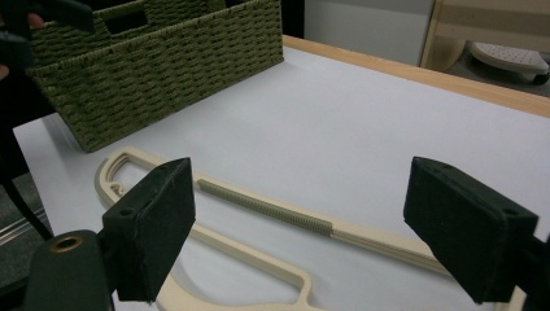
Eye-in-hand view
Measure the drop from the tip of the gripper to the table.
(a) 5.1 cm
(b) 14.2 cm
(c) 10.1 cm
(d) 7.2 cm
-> b
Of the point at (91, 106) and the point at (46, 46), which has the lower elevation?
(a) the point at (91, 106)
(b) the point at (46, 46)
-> a
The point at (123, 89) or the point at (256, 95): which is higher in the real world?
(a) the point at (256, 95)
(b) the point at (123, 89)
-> b
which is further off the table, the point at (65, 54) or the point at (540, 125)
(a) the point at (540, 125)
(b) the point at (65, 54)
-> b
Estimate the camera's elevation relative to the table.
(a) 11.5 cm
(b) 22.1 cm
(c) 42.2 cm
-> b
